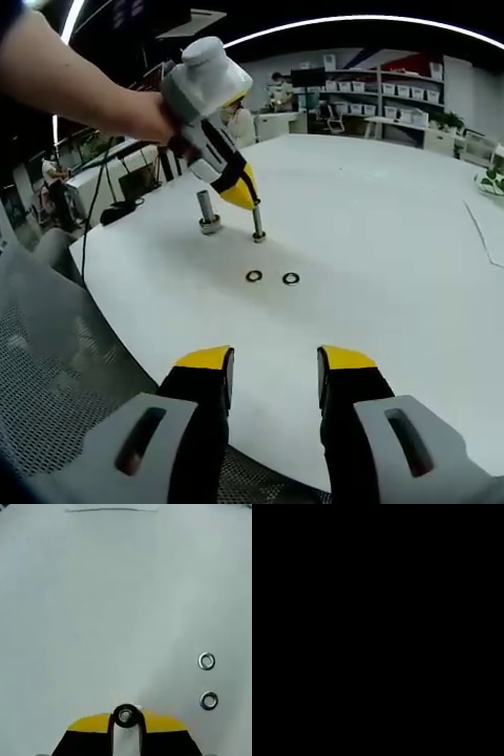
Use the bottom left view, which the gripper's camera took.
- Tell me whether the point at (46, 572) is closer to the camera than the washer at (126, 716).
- no
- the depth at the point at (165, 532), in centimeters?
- I'd say 28.2 cm.
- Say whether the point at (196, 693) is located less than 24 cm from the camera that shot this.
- yes
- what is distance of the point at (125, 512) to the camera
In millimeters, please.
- It's roughly 337 mm from the lens.
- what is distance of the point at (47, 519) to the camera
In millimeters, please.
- Roughly 399 mm from the viewpoint.
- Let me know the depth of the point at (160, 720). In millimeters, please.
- 88 mm from the camera.
